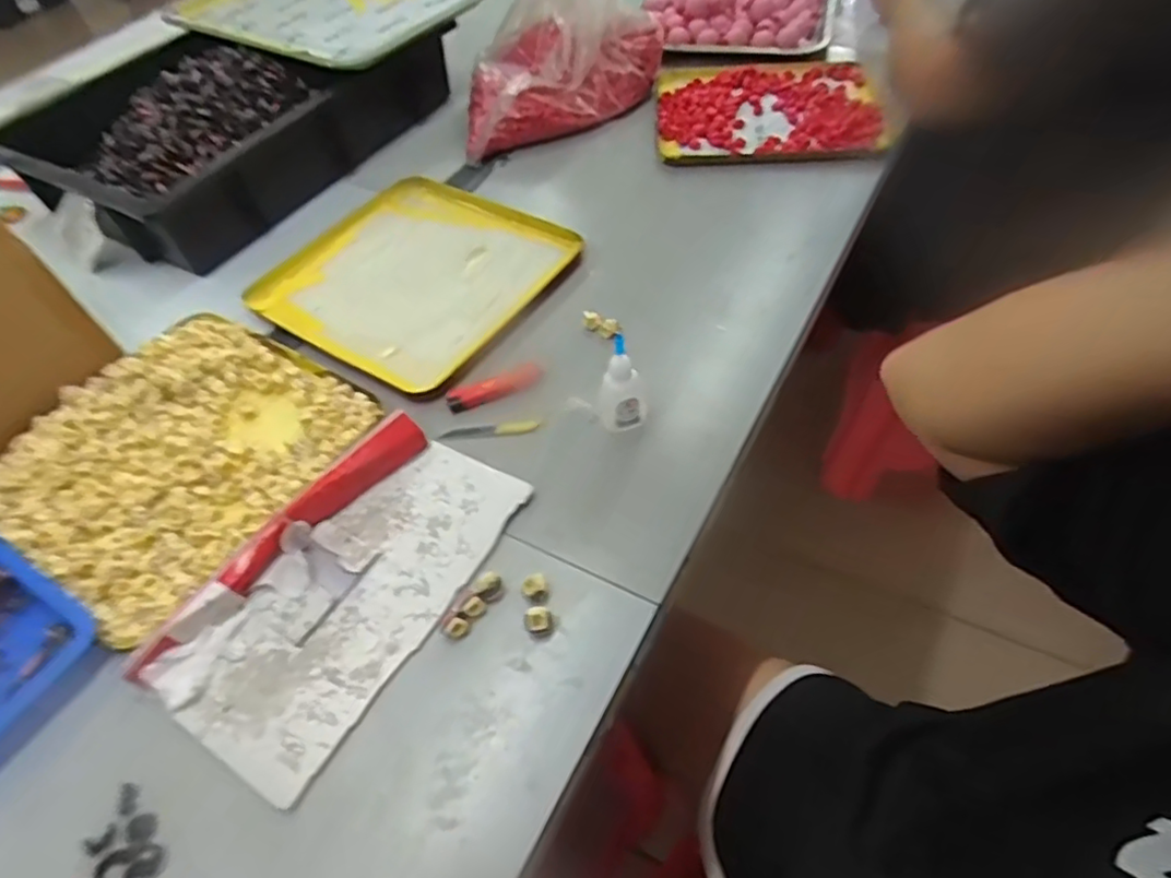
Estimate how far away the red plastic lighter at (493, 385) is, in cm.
54.6
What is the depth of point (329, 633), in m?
0.431
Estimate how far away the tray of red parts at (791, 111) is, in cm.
80.0
